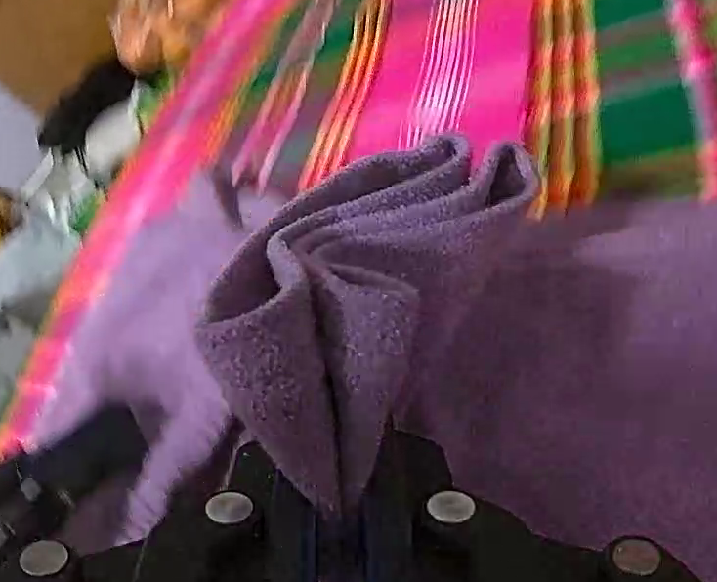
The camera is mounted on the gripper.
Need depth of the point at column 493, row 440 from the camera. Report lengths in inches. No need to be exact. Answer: In this image, the depth of the point at column 493, row 440 is roughly 6 in.
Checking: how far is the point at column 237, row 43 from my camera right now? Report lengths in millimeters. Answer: The point at column 237, row 43 sits 525 mm from the camera.
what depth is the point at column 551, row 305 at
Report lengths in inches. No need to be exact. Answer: From the lens, the point at column 551, row 305 is about 6 in away.
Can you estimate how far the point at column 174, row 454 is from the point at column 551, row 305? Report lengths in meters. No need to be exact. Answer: The distance separating the point at column 551, row 305 and the point at column 174, row 454 is roughly 0.15 m.
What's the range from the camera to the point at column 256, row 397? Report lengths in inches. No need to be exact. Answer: The camera sees the point at column 256, row 397 at a depth of 3 in.
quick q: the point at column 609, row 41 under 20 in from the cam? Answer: yes
